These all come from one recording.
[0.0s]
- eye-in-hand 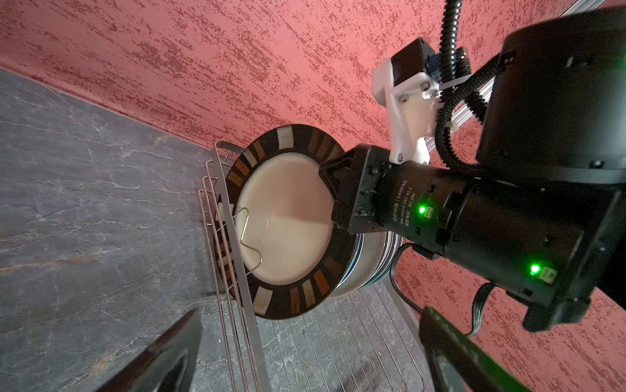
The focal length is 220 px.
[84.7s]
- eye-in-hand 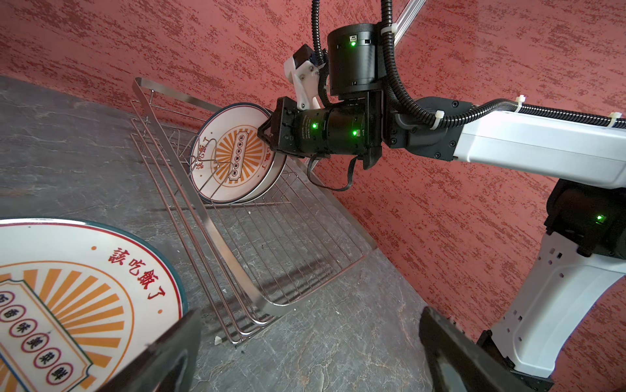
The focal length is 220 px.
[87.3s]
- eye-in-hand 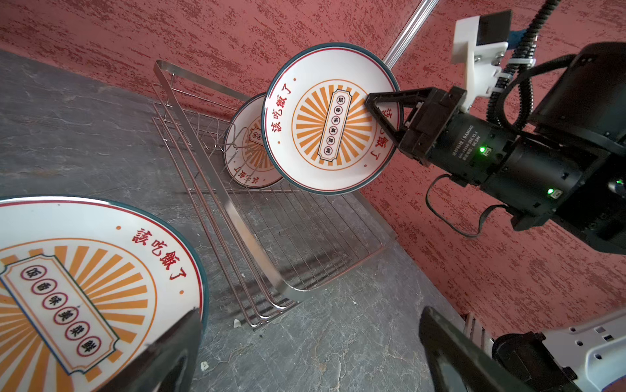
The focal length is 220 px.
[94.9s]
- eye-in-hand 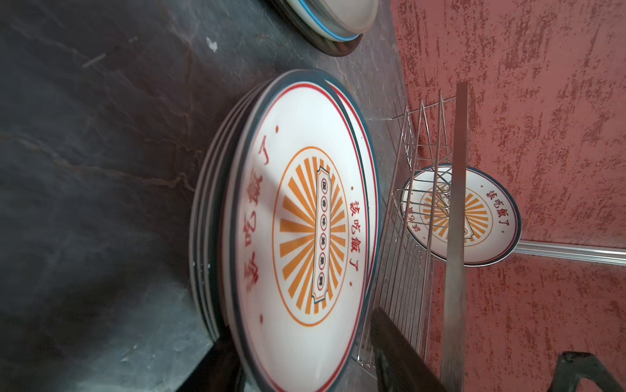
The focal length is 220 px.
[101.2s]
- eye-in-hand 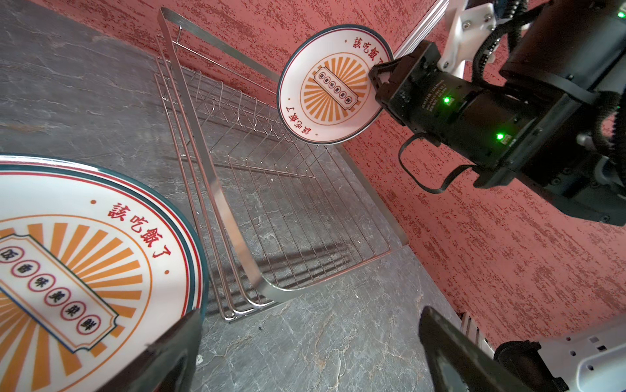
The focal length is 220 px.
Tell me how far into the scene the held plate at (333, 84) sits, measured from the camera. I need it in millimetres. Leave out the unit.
338
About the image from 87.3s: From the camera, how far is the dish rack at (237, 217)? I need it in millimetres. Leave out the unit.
208
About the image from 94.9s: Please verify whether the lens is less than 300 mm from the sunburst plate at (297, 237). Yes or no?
Yes
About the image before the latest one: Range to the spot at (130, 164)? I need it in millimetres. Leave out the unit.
94
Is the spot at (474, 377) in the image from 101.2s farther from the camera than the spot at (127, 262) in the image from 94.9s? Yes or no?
No
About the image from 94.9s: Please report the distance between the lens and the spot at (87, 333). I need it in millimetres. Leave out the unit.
83
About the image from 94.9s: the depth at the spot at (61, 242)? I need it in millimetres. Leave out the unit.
78
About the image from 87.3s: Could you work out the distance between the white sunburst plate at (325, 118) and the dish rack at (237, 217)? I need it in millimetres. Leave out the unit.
168
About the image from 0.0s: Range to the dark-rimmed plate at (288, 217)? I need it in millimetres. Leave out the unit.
281
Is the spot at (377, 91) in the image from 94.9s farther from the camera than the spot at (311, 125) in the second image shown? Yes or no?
Yes
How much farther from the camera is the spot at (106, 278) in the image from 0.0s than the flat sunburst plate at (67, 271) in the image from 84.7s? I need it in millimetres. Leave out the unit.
31
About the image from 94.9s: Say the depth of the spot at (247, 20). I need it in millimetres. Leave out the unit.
142
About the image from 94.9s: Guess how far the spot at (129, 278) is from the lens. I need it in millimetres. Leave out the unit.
94
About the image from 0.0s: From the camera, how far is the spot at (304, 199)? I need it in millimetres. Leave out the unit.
276
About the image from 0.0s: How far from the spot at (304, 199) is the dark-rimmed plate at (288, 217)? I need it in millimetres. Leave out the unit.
31
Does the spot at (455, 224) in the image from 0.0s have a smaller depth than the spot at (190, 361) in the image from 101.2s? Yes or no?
No
